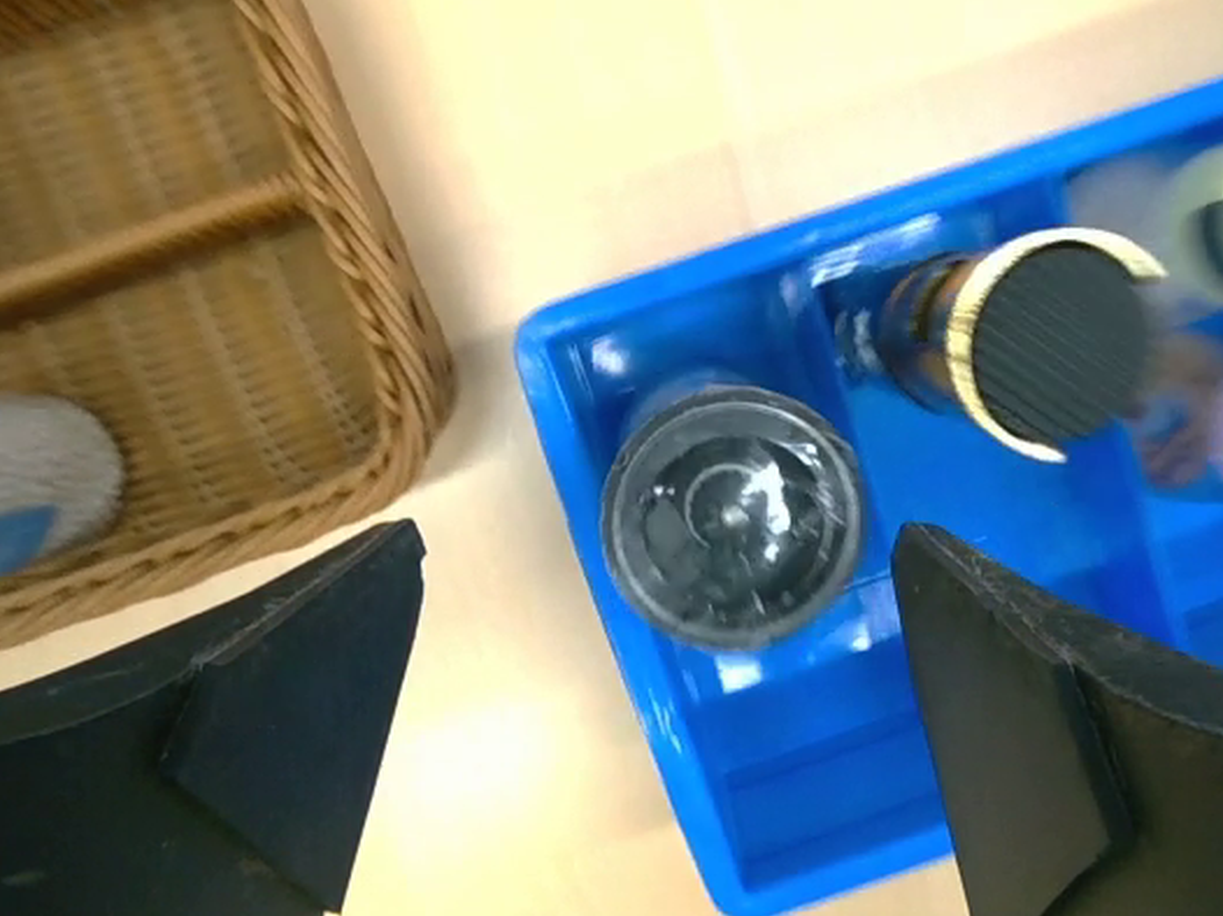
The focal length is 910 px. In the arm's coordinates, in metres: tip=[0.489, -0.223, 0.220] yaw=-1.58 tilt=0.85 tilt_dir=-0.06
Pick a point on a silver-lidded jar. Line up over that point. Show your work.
Silver-lidded jar: pixel (728, 514)
Spot straight below the gripper: (651, 500)
Offset right in the picture ≈ 0.018 m
Offset up in the picture ≈ -0.003 m
Picture right, in the arm's axes = (cos(yaw), sin(yaw)) = (cos(-1.58), sin(-1.58)) = (-0.009, -1.000)
Picture up, in the arm's axes = (-sin(yaw), cos(yaw)) = (1.000, -0.009)
Move = offset right · picture right + offset up · picture up = 0.018 · (-0.009, -1.000) + (-0.003) · (1.000, -0.009) = (-0.003, -0.018) m
New position = tip + move = (0.489, -0.223) + (-0.003, -0.018) = (0.486, -0.241) m
Length of the move = √((-0.003)² + (-0.018)²) = 0.018 m
Already lined up (within 0.02 m)? 0.018 < 0.02, so yes
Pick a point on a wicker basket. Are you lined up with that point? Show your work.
Wicker basket: pixel (394, 335)
Spot straight below the gripper: (651, 500)
Offset right in the picture ≈ -0.076 m
Offset up in the picture ≈ 0.043 m
Picture right, in the arm's axes = (cos(yaw), sin(yaw)) = (cos(-1.58), sin(-1.58)) = (-0.009, -1.000)
Picture up, in the arm's axes = (-sin(yaw), cos(yaw)) = (1.000, -0.009)
Move = offset right · picture right + offset up · picture up = -0.076 · (-0.009, -1.000) + 0.043 · (1.000, -0.009) = (0.044, 0.076) m
New position = tip + move = (0.489, -0.223) + (0.044, 0.076) = (0.533, -0.147) m
Length of the move = √(0.044² + 0.076²) = 0.088 m
Lined up (within 0.02 m)? 0.088 ≥ 0.02, so no
